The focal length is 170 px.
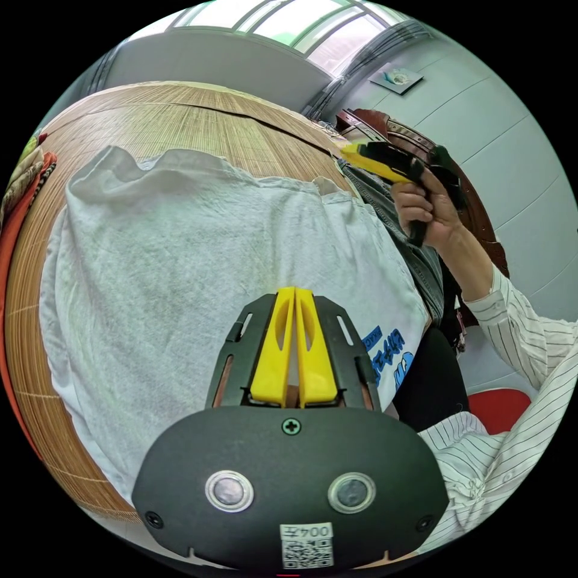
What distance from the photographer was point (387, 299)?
37.1 centimetres

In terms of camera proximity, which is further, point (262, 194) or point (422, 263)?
point (422, 263)

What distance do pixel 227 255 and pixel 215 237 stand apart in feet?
0.094

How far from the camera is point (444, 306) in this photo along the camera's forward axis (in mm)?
592

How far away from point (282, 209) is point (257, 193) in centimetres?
5.3

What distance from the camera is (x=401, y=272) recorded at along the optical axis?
1.580 ft

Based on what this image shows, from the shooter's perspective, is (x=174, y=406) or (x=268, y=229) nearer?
(x=174, y=406)

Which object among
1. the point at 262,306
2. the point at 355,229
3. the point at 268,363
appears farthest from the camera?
the point at 355,229

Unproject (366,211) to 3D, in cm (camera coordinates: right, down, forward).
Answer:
(26.1, -28.7, 51.3)

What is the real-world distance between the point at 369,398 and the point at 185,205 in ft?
0.849

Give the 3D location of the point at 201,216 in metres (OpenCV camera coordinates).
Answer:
(-0.113, -0.100, 0.186)

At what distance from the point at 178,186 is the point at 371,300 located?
0.391 metres

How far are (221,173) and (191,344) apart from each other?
0.266 m

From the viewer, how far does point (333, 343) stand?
83mm

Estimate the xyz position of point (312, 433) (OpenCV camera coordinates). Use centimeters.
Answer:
(0.7, 4.4, 4.4)

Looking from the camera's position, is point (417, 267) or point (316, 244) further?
point (417, 267)

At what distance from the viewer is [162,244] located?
0.462 feet

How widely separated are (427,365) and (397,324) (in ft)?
1.085

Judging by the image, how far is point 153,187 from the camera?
0.493 feet

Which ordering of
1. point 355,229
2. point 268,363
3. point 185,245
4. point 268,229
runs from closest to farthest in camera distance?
1. point 268,363
2. point 185,245
3. point 268,229
4. point 355,229

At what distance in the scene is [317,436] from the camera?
0.140 ft

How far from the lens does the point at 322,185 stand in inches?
16.10

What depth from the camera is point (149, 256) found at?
0.128 metres
